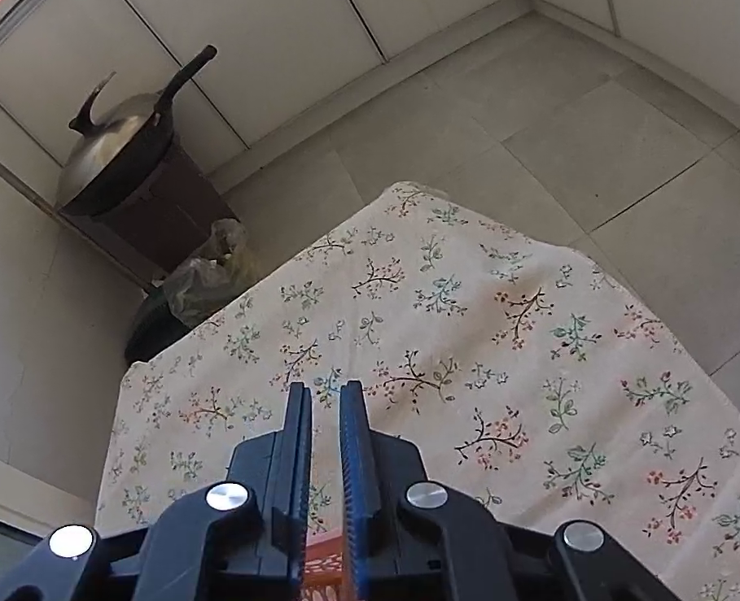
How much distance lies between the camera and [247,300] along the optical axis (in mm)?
554

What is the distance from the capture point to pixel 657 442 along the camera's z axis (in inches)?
11.69

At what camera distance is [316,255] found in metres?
0.54

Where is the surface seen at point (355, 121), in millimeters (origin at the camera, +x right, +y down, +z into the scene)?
(-32, -447, 1199)

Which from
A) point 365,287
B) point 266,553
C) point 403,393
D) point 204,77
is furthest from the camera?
point 204,77

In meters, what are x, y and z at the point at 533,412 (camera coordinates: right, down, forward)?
(0.123, 0.084, 0.356)

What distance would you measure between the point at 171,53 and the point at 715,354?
115.2 cm

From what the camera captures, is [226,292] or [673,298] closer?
[673,298]

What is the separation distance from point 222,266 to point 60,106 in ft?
1.89

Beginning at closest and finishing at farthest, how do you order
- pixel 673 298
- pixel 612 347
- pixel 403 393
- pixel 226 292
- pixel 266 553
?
pixel 266 553 → pixel 612 347 → pixel 403 393 → pixel 673 298 → pixel 226 292

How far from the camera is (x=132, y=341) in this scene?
0.98m

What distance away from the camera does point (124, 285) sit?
1092 millimetres

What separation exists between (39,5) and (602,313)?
1.15 m

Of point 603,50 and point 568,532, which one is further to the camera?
point 603,50

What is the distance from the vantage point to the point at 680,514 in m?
0.26

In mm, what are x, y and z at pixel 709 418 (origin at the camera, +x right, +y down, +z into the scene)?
(239, 84, 285)

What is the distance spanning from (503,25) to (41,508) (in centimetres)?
139.3

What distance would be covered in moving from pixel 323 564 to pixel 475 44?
49.01 inches

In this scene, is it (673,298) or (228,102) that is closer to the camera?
(673,298)

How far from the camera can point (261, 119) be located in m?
1.14

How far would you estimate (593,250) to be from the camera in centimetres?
70.7

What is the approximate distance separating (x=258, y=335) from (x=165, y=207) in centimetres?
54.7

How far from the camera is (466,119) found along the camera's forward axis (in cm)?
101.0
